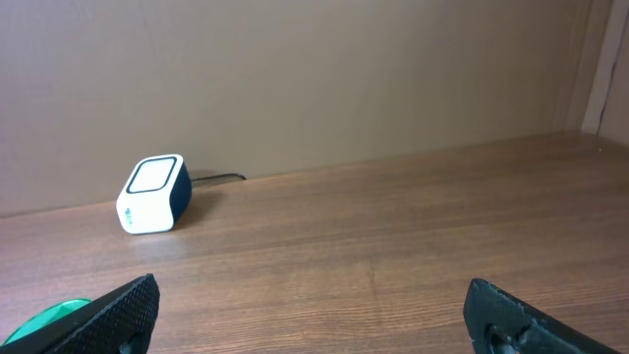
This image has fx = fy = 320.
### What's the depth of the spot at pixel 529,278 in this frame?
31.7 cm

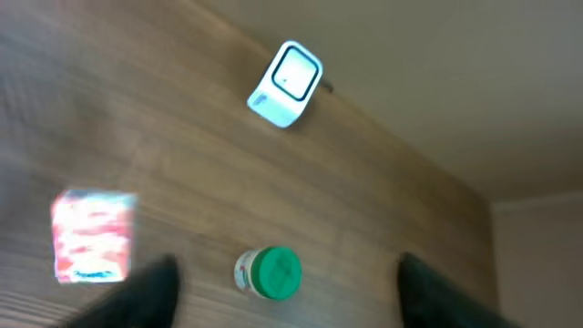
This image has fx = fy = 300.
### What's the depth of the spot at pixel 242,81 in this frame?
55.1 cm

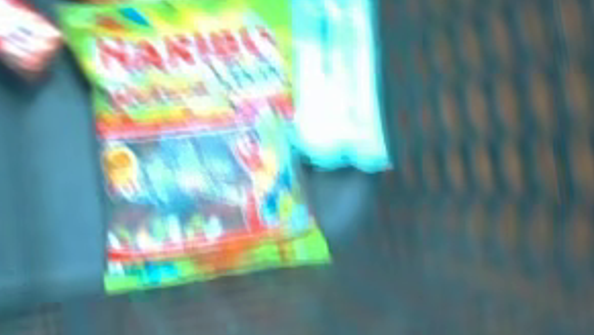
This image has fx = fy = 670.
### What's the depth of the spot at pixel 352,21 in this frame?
43.9 cm

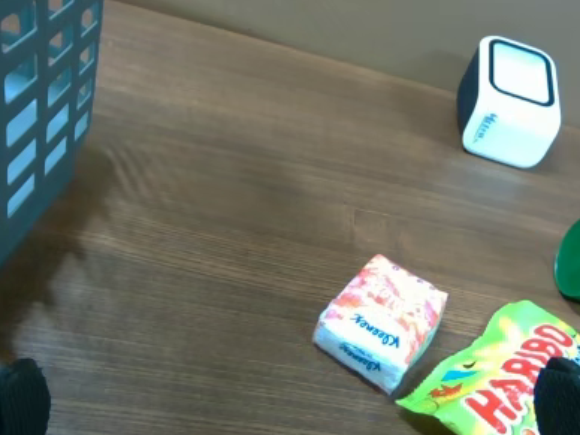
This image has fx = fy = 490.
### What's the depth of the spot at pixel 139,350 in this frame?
25.3 cm

